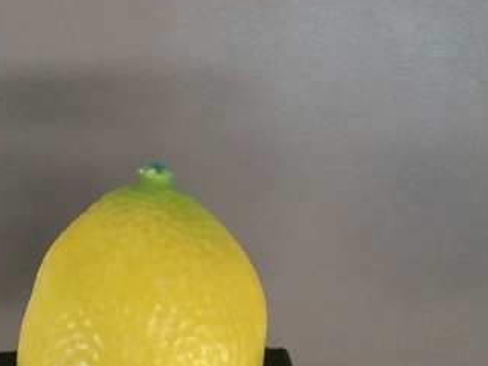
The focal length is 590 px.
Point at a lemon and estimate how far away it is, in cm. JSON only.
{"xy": [141, 348], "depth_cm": 12.0}
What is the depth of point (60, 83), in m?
0.328
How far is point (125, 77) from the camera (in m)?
0.326
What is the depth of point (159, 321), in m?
0.123
